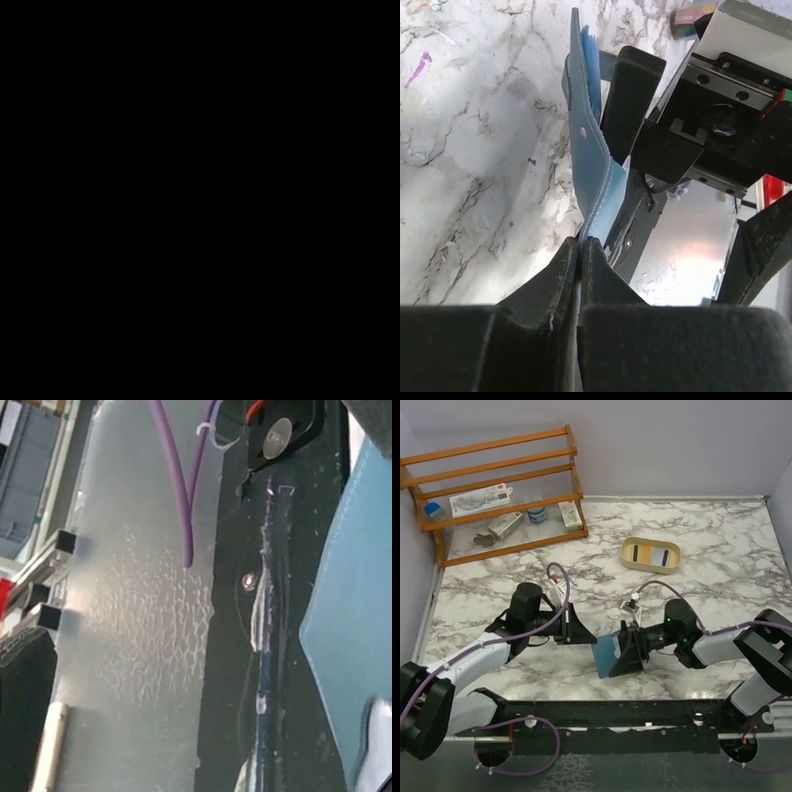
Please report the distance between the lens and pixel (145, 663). Around 450 mm
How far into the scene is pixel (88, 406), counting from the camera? Around 2477 mm
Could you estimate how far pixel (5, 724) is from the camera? Around 118 mm
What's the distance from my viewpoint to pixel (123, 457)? Around 692 mm
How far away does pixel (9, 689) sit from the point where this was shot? Around 120 mm
